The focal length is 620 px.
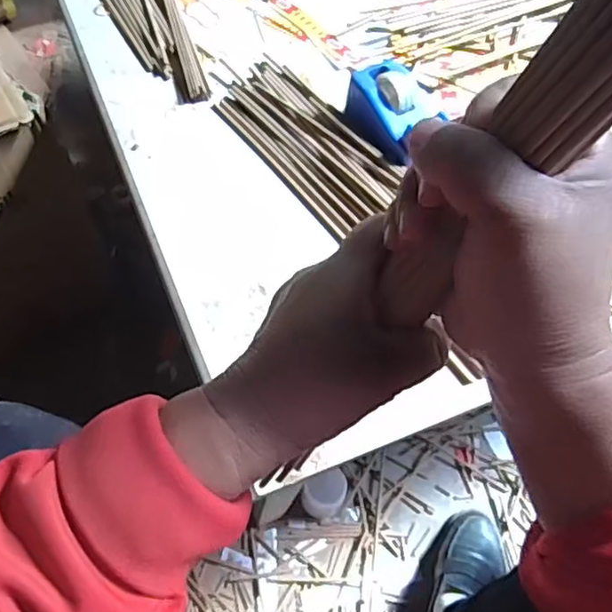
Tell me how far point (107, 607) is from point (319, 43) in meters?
0.58

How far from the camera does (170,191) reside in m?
0.54

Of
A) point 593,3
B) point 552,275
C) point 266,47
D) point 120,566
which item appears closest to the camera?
point 593,3

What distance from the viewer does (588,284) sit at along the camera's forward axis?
0.21 metres

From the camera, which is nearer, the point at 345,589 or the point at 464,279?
the point at 464,279

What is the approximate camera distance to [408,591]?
31.17 inches

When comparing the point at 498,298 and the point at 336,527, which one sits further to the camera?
the point at 336,527

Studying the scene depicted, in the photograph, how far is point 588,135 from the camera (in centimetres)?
19.7

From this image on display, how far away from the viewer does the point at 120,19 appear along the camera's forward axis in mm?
650

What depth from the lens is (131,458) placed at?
0.800ft

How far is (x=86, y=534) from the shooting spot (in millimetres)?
236

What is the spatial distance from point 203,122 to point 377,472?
1.713 ft

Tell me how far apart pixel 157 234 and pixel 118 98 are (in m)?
0.18

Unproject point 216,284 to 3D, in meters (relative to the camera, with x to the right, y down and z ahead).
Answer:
(-0.073, -0.018, 0.500)

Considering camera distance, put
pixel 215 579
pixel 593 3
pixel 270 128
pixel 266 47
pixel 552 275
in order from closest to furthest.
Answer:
pixel 593 3, pixel 552 275, pixel 270 128, pixel 266 47, pixel 215 579

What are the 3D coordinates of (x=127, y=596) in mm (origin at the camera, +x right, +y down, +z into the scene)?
(-70, 112, 243)

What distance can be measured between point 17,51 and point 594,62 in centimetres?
135.1

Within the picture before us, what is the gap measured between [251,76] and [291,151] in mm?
108

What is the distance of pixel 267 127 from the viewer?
0.58 m

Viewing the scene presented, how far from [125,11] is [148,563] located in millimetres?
613

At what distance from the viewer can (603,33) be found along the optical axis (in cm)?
17.8

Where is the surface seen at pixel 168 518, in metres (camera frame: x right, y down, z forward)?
(-0.053, 0.081, 0.241)
